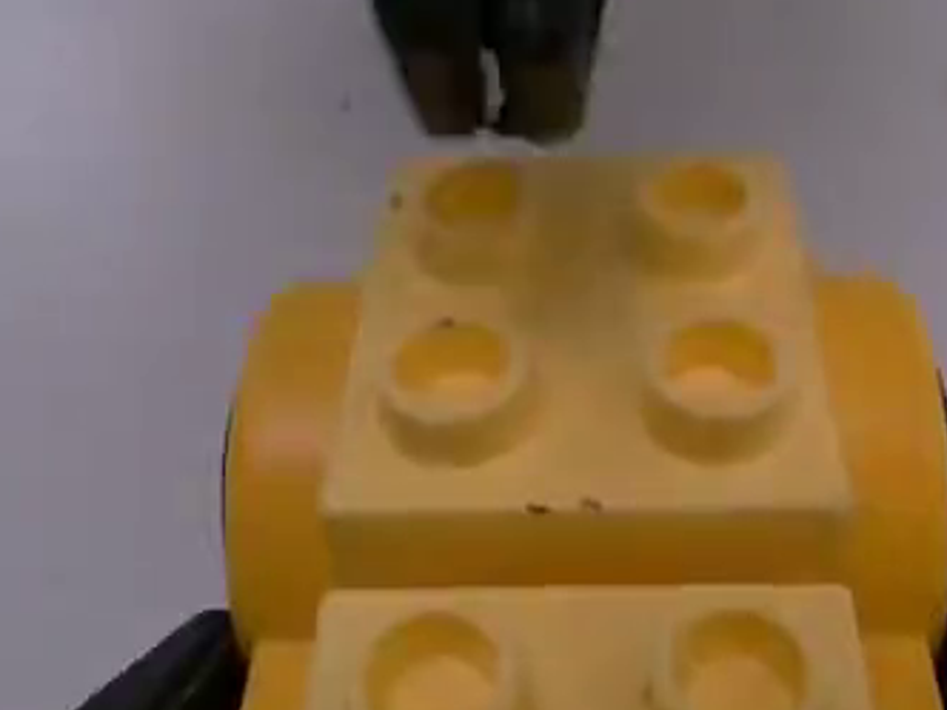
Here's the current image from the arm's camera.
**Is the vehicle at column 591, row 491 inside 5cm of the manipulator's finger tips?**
Yes

